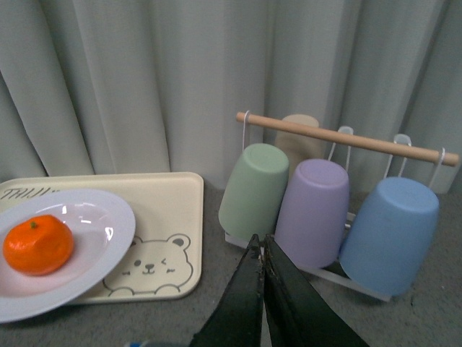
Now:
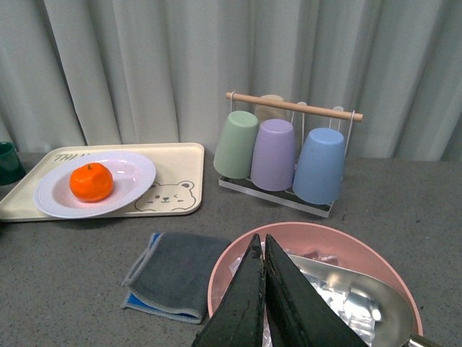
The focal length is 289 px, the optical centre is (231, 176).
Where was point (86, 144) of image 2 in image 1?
[46, 174]
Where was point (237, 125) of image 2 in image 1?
[258, 169]
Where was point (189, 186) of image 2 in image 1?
[183, 243]
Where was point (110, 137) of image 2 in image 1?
[79, 166]
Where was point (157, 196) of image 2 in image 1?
[137, 262]
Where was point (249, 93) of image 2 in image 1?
[266, 110]
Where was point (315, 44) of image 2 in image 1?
[358, 43]
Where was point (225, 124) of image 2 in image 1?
[238, 165]
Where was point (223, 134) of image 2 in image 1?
[234, 180]
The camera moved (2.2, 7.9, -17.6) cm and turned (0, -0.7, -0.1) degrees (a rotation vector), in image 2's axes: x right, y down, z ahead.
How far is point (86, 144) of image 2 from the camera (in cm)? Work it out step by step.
Same point in image 1: (46, 174)
Lens distortion: small
Without the rotation = (46, 174) rotated by (0, 0.7, 0.1) degrees = (51, 174)
Disparity in x = 51 − 86 = -35 px
Pixels from centre = 51 − 231 = -180 px
Depth = (focal length × move right − pixels from centre × move ahead) ÷ disparity = (289 × 2.2 − (-180) × (-17.6)) ÷ (-35) = (635.8 − 3168) ÷ (-35) = -2532.2 ÷ (-35) = 72.3 cm
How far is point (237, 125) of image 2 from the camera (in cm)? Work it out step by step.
Same point in image 1: (258, 169)
Lens distortion: small
Without the rotation = (258, 169) rotated by (0, 0.7, 0.1) degrees = (262, 169)
Disparity in y = 169 − 125 = 44 px
Pixels from centre = 169 − 176 = -7 px
Depth = (focal length × move down − pixels from centre × move ahead) ÷ disparity = (289 × 7.9 − (-7) × (-17.6)) ÷ 44 = (2283.1 − 123.2) ÷ 44 = 2159.9 ÷ 44 = 49.1 cm
